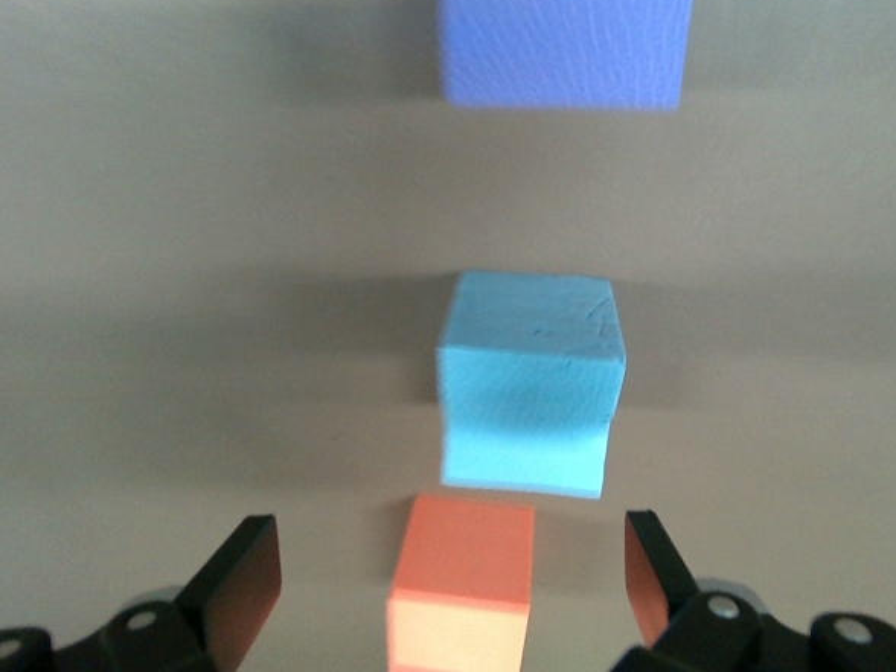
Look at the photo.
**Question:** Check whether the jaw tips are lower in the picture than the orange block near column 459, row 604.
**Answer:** no

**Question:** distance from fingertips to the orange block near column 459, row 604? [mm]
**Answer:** 122 millimeters

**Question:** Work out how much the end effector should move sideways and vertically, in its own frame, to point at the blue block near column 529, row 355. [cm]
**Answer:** 2.3 centimeters to the right and 4.1 centimeters up

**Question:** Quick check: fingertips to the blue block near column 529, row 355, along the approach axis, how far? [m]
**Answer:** 0.031 meters

